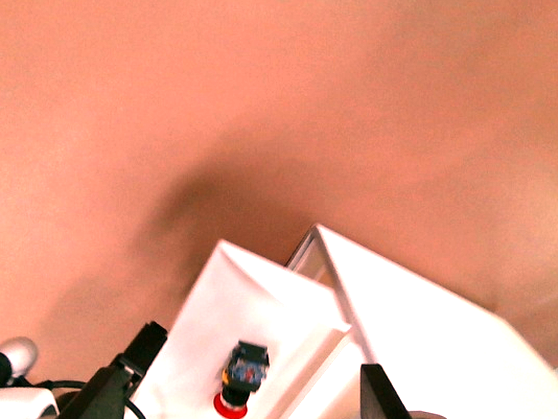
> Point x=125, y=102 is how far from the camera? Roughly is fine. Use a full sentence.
The depth of point x=125, y=102 is 455 millimeters.
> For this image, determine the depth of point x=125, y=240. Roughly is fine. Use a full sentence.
The distance from the camera to point x=125, y=240 is 524 millimeters.
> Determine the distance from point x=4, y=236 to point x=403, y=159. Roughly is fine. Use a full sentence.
The actual distance between point x=4, y=236 and point x=403, y=159 is close to 520 millimeters.
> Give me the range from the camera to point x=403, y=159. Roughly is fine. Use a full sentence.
Point x=403, y=159 lies at roughly 516 millimeters from the camera.
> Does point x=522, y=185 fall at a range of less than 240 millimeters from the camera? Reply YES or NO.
NO
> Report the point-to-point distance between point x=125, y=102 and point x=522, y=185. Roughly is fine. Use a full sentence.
A string stretched from point x=125, y=102 to point x=522, y=185 would measure 517 millimeters.
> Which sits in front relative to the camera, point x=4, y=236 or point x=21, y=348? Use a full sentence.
Between point x=4, y=236 and point x=21, y=348, the one more in the foreground is point x=21, y=348.
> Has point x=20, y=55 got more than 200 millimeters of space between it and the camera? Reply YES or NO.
YES
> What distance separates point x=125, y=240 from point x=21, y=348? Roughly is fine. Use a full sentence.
A string stretched from point x=125, y=240 to point x=21, y=348 would measure 184 millimeters.
